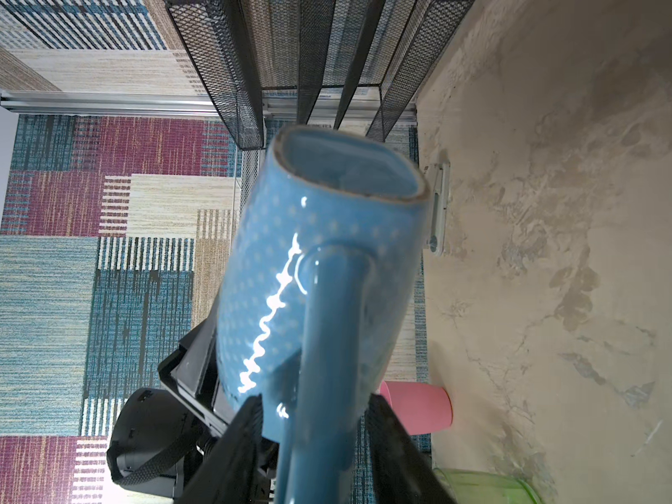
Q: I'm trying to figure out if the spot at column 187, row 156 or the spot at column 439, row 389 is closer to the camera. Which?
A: spot at column 439, row 389
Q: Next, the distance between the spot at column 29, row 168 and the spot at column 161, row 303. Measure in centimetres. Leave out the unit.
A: 42.9
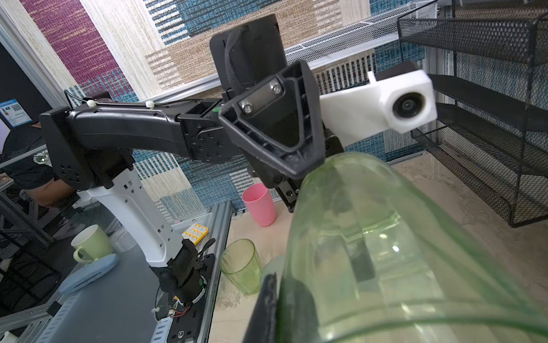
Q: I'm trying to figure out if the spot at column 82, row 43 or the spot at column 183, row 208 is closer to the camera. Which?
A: spot at column 82, row 43
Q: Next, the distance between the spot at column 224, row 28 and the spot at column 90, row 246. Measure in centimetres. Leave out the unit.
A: 77.3
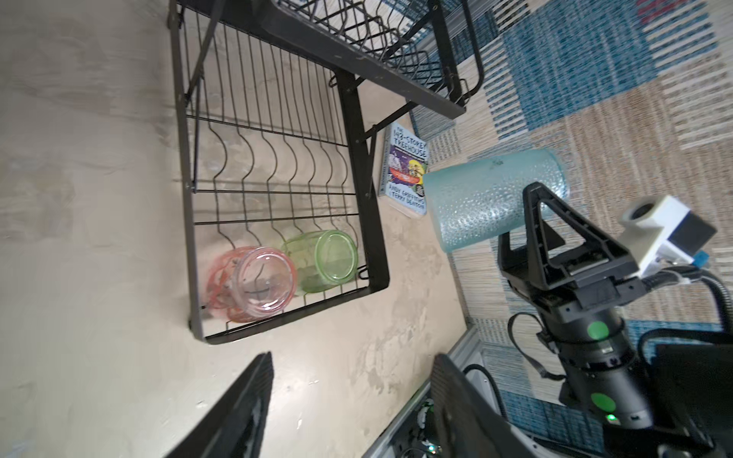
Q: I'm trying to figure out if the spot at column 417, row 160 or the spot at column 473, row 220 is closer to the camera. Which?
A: spot at column 473, row 220
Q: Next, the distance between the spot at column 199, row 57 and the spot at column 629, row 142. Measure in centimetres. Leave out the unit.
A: 69.6
